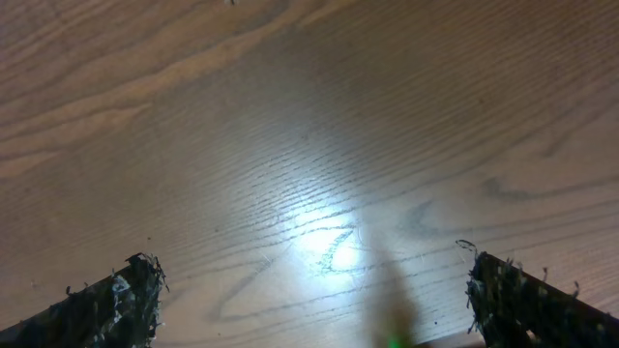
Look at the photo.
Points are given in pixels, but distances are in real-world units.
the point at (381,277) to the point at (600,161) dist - 216 mm
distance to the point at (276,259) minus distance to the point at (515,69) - 74 mm
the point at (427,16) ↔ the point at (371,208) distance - 164 mm
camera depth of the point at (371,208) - 291 mm
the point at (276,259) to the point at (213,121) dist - 148 mm
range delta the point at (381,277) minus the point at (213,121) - 48 mm
